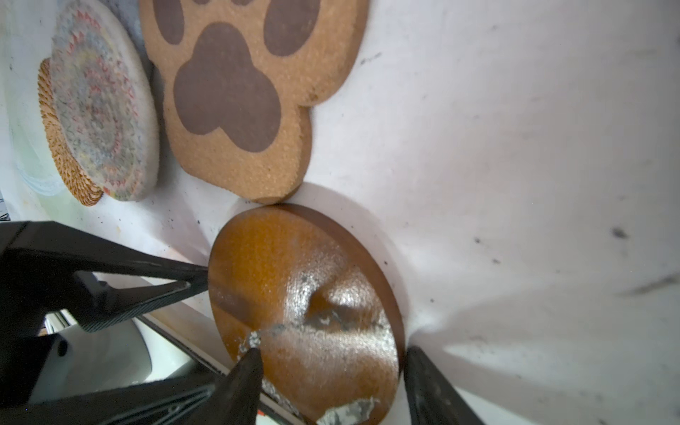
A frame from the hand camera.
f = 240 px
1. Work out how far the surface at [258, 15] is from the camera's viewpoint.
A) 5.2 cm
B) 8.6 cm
B
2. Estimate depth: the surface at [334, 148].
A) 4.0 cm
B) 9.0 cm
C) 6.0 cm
B
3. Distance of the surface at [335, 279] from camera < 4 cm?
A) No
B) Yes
A
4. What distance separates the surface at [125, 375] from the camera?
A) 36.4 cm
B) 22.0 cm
B
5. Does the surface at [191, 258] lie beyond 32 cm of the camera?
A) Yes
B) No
B
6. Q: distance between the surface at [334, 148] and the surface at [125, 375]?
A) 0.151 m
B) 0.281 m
B
